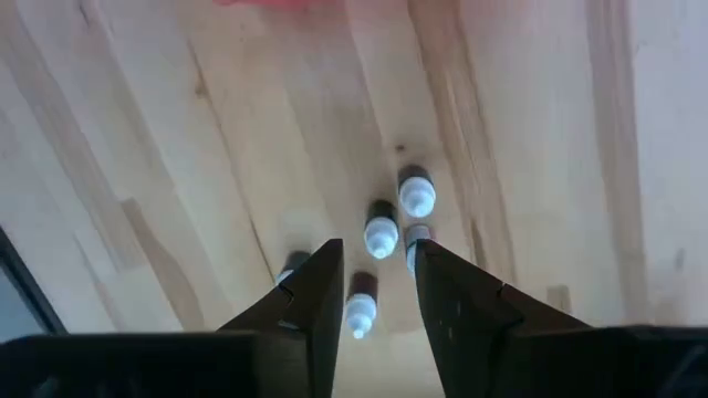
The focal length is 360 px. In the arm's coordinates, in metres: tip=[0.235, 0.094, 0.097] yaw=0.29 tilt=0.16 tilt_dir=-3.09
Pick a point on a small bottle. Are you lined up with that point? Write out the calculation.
Small bottle: pixel (416, 195)
Spot straight below the gripper: (398, 171)
Gap right in the image ~ 0.010 m
Gap up in the image ~ -0.002 m
Image right, in the arm's axes = (cos(yaw), sin(yaw)) = (cos(0.29), sin(0.29)) = (0.958, 0.286)
Image up, in the arm's axes = (-sin(yaw), cos(yaw)) = (-0.286, 0.958)
Move = gap right * image right + gap up * image up = 0.010 * (0.958, 0.286) + (-0.002) * (-0.286, 0.958) = (0.010, 0.001) m
Goal = tip + move = (0.235, 0.094) + (0.010, 0.001) = (0.245, 0.095) m
Length of the move = sqrt(0.010**2 + 0.001**2) = 0.010 m
Lined up (within 0.02 m)? 0.010 < 0.02, so yes
